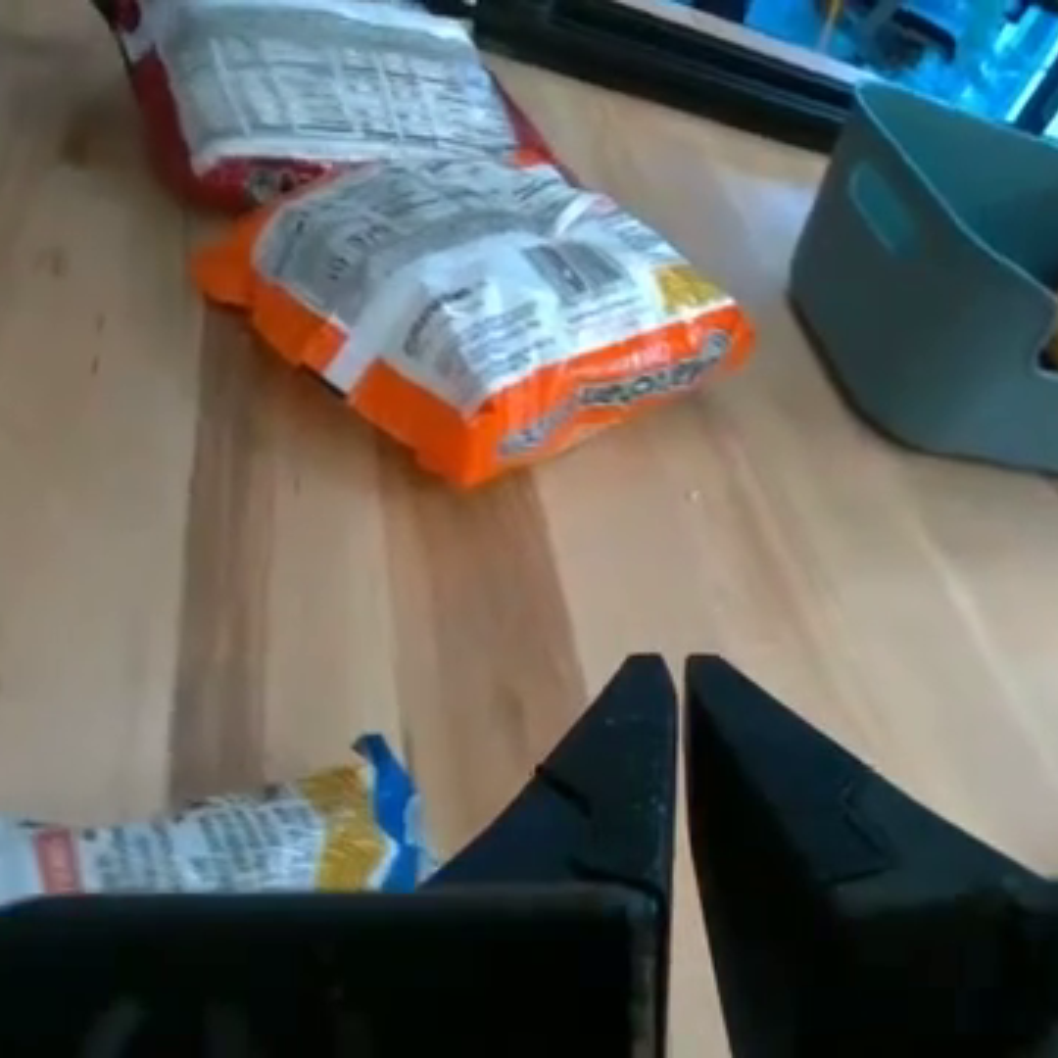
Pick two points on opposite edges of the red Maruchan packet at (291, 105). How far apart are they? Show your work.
Actual span ≈ 12.7 cm
Endpoints: (139, 105), (512, 105)
Apparent span = 512 - 139 = 373 px
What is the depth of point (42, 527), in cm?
19.6
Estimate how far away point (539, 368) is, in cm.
23.5
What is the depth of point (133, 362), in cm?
23.7
